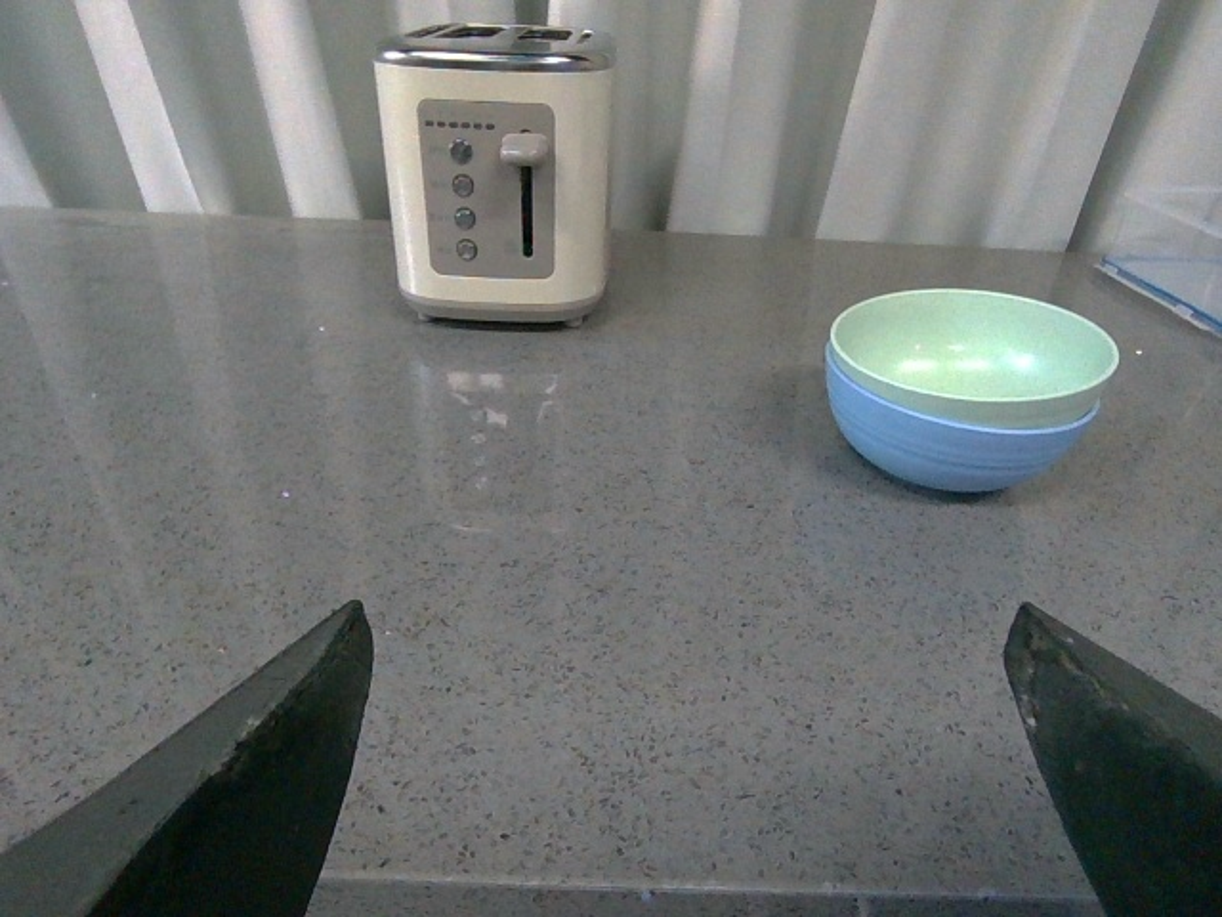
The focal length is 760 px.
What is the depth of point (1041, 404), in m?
0.333
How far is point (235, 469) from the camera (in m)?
0.392
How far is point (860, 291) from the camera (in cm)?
66.5
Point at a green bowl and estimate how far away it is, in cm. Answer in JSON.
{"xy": [978, 358], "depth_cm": 43.8}
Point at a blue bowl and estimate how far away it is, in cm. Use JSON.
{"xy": [927, 449], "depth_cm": 35.8}
